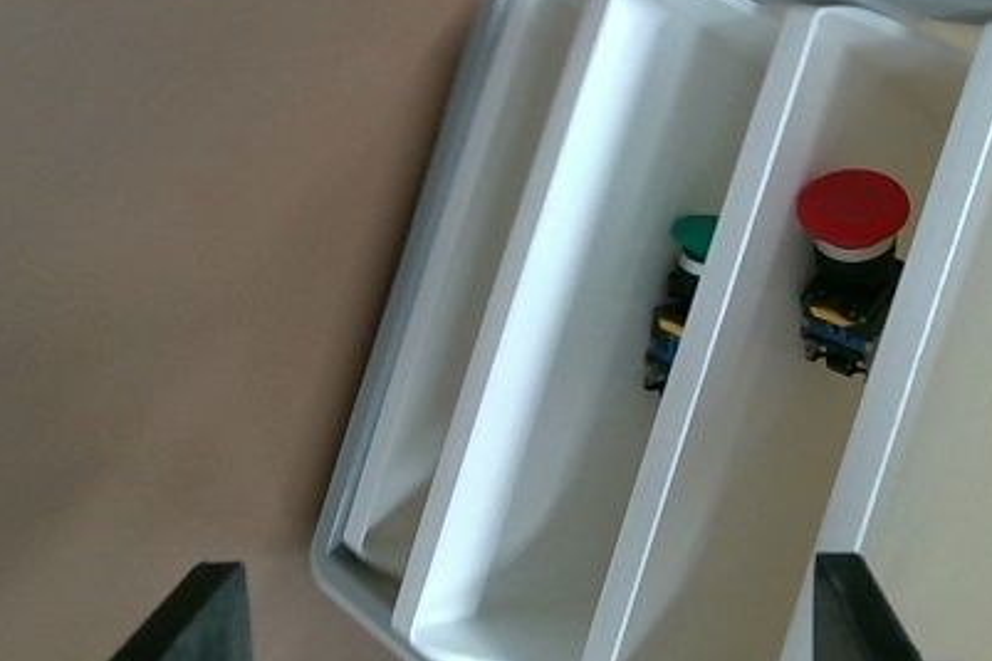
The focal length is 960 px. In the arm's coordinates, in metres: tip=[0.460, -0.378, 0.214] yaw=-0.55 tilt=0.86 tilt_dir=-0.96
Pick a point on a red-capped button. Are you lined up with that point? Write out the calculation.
Red-capped button: at (852, 231)
Where the gripper would land if lowered vertically: (54, 237)
Offset right in the picture ≈ 0.191 m
Offset up in the picture ≈ -0.011 m
Picture right, in the arm's axes = (cos(yaw), sin(yaw)) = (cos(-0.55), sin(-0.55)) = (0.853, -0.523)
Picture up, in the arm's axes = (-sin(yaw), cos(yaw)) = (0.523, 0.853)
Move = offset right × picture right + offset up × picture up = 0.191 × (0.853, -0.523) + (-0.011) × (0.523, 0.853) = (0.157, -0.109) m
New position = tip + move = (0.460, -0.378) + (0.157, -0.109) = (0.617, -0.487) m
Distance to move = √(0.157² + (-0.109)²) = 0.191 m
Lined up (within 0.02 m)? 0.191 ≥ 0.02, so no
